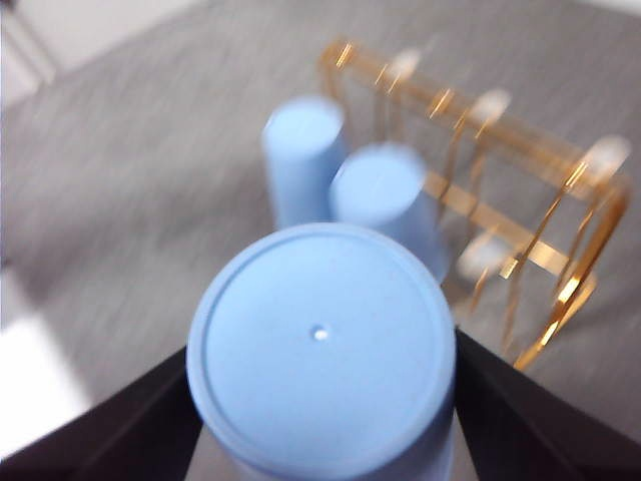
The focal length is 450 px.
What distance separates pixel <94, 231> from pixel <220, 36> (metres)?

approx. 0.370 m

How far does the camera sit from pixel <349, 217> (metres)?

approx. 0.276 m

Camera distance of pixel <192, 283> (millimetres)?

approx. 440 mm

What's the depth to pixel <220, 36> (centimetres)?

approx. 69.5 cm

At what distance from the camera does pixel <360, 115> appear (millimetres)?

approx. 534 mm

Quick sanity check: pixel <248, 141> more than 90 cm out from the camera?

no

